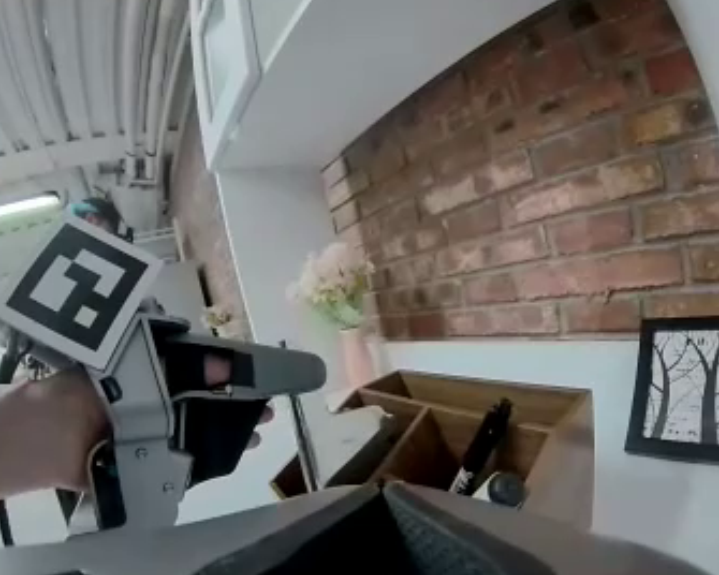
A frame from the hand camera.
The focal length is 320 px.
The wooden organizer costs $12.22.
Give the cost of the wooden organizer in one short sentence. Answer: The wooden organizer costs $12.22.
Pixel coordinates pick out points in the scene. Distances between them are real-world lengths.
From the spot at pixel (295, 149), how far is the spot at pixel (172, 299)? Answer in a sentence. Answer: The spot at pixel (172, 299) lies at a distance from the spot at pixel (295, 149) of about 218.2 centimeters.
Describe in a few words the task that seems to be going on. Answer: Handling items in a desk organizer
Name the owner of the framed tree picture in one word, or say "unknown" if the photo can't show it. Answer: Unknown
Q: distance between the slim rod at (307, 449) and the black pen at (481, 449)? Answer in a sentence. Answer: The vector from the slim rod at (307, 449) to the black pen at (481, 449) has a length of 11.9 centimeters.
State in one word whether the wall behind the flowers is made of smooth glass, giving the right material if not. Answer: Brick
